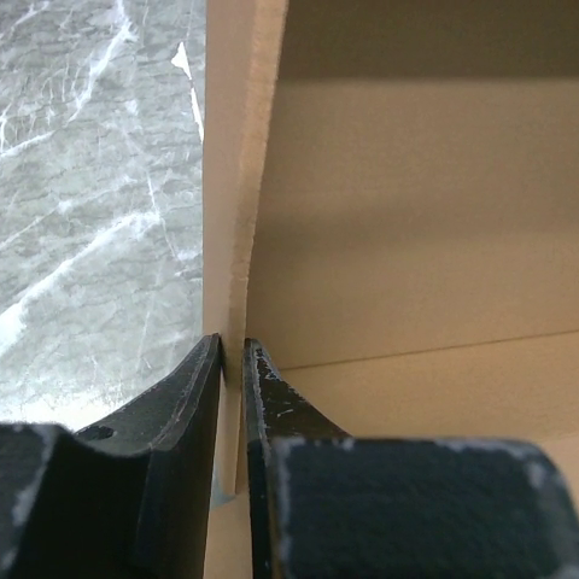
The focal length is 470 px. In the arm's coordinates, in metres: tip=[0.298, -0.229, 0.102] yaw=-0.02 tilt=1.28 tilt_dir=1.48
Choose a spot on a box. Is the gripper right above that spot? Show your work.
Box: at (422, 165)
Where the gripper would land: (231, 348)
Gap right in the picture ≈ 0.076 m
Gap up in the picture ≈ 0.082 m
Picture right, in the arm's axes = (cos(yaw), sin(yaw)) = (cos(-0.02), sin(-0.02)) = (1.000, -0.020)
Picture up, in the arm's axes = (-sin(yaw), cos(yaw)) = (0.020, 1.000)
Move = gap right × picture right + gap up × picture up = 0.076 × (1.000, -0.020) + 0.082 × (0.020, 1.000) = (0.078, 0.080) m
Target = tip + move = (0.298, -0.229) + (0.078, 0.080) = (0.376, -0.149) m
Length of the move = √(0.078² + 0.080²) = 0.112 m
Lined up (within 0.02 m)? 0.112 ≥ 0.02, so no
